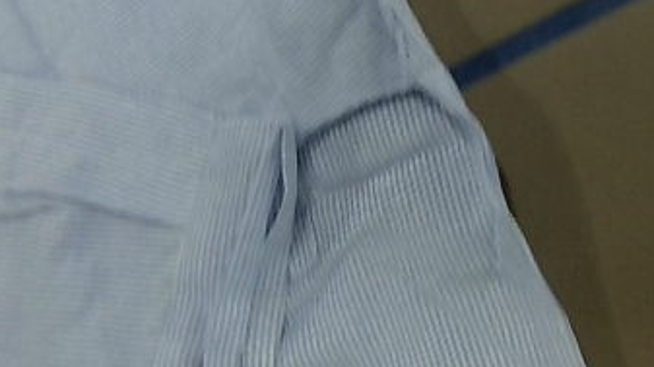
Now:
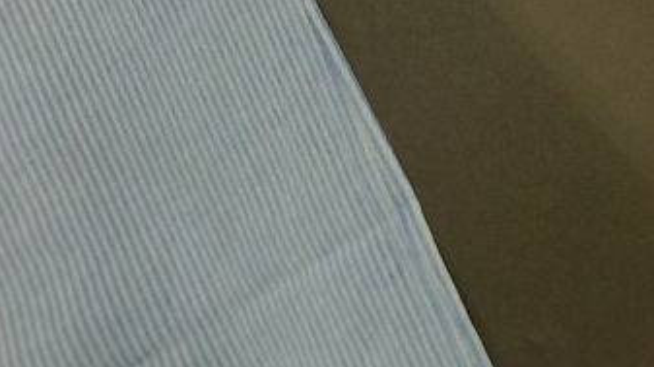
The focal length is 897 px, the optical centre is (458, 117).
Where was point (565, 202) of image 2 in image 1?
out of view
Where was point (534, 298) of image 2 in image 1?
out of view
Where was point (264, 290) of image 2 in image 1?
out of view
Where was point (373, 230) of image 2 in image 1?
out of view
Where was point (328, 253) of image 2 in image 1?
out of view
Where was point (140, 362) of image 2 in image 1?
out of view
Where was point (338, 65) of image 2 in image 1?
out of view
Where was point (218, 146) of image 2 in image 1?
out of view
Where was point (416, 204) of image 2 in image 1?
out of view
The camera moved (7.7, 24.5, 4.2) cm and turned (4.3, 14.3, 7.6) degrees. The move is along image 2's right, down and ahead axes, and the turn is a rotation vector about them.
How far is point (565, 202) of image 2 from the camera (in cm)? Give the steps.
Match in image 1: out of view, so can't triangulate
Depth by eye ≈ 20.8 cm
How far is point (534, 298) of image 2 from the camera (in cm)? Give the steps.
Match in image 1: out of view, so can't triangulate
Depth by eye ≈ 20.6 cm
